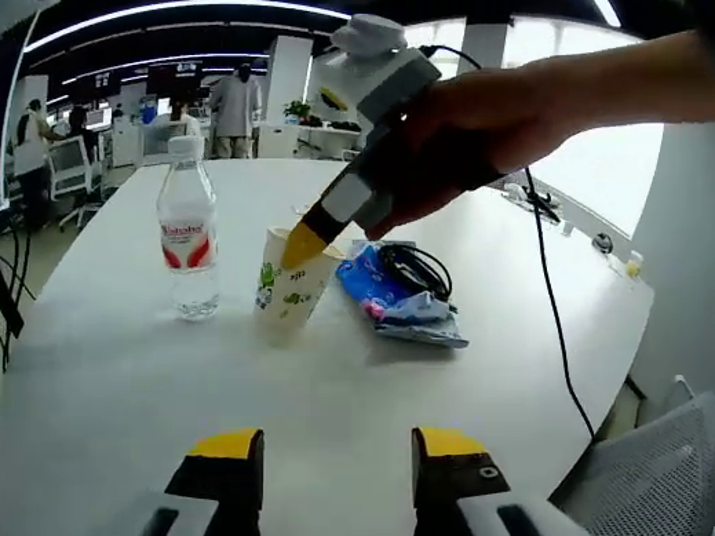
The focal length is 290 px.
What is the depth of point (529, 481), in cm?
17.5
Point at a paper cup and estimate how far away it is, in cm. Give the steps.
Location: (288, 295)
Opposite edges: (261, 272), (321, 294)
Size in pixels = √((321 - 261)² + (294 - 272)²) = 64 px
True size ≈ 5.5 cm
Distance = focal length × true size / size in pixels = 290 × 5.5 / 64 = 24.9 cm
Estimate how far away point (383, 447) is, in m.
0.200
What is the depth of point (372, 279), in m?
0.345
